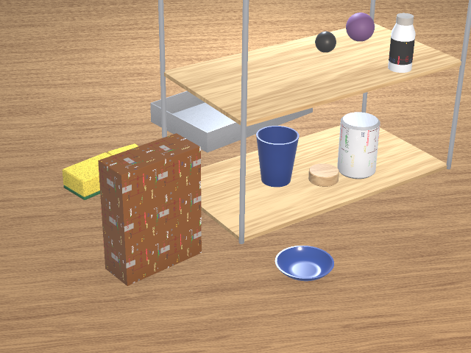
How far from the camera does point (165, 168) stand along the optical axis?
4.677ft

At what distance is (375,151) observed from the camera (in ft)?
5.758

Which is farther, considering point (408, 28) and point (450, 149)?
point (450, 149)

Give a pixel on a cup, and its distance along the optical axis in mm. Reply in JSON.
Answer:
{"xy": [277, 154], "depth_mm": 1696}

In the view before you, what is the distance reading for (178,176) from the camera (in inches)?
57.09

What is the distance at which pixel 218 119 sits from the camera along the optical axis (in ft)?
6.585

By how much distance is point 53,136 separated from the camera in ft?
6.340

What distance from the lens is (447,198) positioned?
1725 millimetres

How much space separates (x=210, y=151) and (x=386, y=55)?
0.403 meters

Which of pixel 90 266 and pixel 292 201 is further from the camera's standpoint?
pixel 292 201

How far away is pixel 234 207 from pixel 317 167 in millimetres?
197

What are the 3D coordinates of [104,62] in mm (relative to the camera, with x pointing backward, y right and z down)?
(-2294, -323, -281)

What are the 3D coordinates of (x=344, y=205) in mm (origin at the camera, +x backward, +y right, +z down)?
(-1696, 199, 53)

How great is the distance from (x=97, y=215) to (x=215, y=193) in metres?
0.222

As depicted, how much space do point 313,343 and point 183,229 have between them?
0.967 feet

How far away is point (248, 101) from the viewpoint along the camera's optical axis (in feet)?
5.077

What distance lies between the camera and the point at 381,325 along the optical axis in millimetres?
1388

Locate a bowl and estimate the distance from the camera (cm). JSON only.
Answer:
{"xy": [304, 262], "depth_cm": 152.5}

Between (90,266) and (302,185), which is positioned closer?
(90,266)
